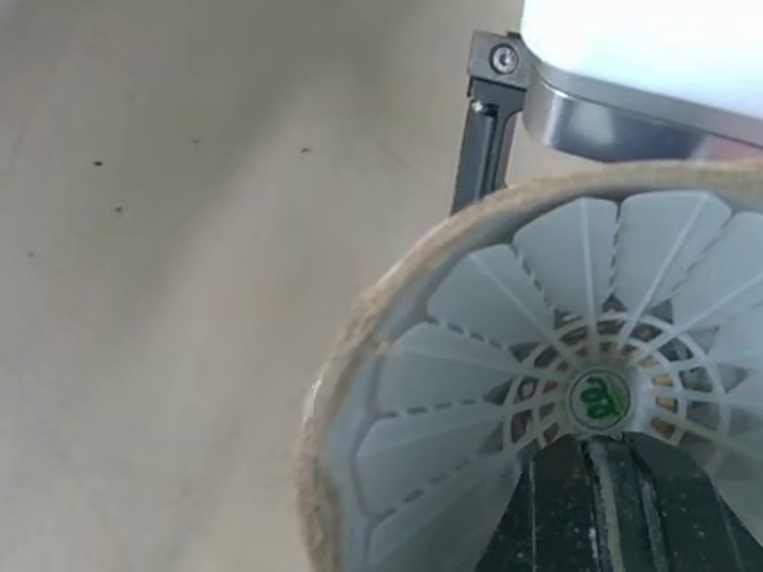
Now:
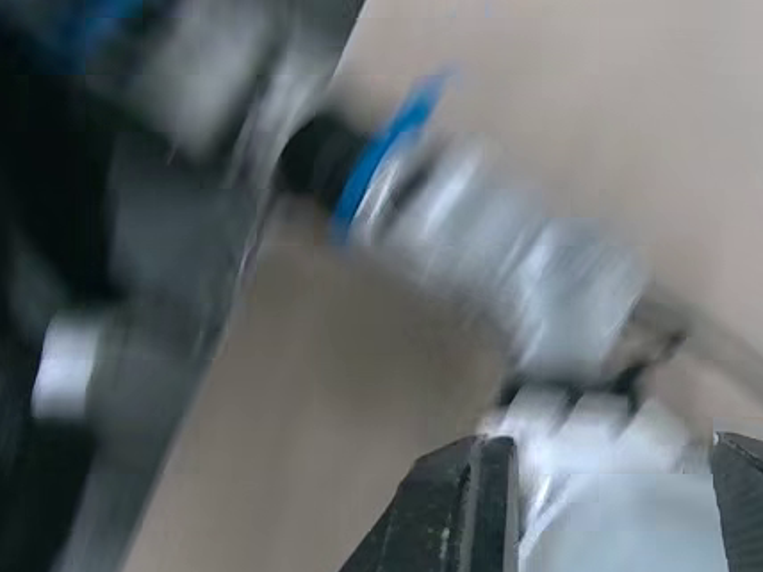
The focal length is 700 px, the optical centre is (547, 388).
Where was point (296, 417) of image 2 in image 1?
[120, 96]
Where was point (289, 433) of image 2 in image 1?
[107, 118]
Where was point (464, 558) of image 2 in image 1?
on the gripper
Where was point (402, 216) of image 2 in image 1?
out of view
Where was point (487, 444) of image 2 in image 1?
on the gripper
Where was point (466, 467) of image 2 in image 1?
on the gripper
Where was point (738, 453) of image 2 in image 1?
on the gripper
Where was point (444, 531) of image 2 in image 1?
on the gripper
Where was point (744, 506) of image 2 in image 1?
on the gripper
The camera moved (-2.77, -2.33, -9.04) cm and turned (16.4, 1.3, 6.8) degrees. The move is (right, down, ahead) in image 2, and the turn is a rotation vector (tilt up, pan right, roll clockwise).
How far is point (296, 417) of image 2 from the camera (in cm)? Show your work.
Same point in image 1: (120, 96)
Lens distortion: small
Without the rotation = (120, 96) rotated by (-16.4, -1.3, -6.8) degrees = (107, 358)
Parallax in x = 107 - 296 = -189 px
Pixels from centre = 107 - 547 = -440 px
Depth = (focal length * move right - pixels from centre * move ahead) / parallax = (700 * (-2.77) - (-440) * (-9.04)) / (-189) = (-1939 - 3977.6) / (-189) = -5916.6 / (-189) = 31.3 cm
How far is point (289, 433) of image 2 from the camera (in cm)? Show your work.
Same point in image 1: (107, 118)
Lens distortion: small
Without the rotation = (107, 118) rotated by (-16.4, -1.3, -6.8) degrees = (93, 379)
Parallax in x = 93 - 289 = -196 px
Pixels from centre = 93 - 547 = -454 px
Depth = (focal length * move right - pixels from centre * move ahead) / parallax = (700 * (-2.77) - (-454) * (-9.04)) / (-196) = (-1939 - 4104.16) / (-196) = -6043.16 / (-196) = 30.8 cm
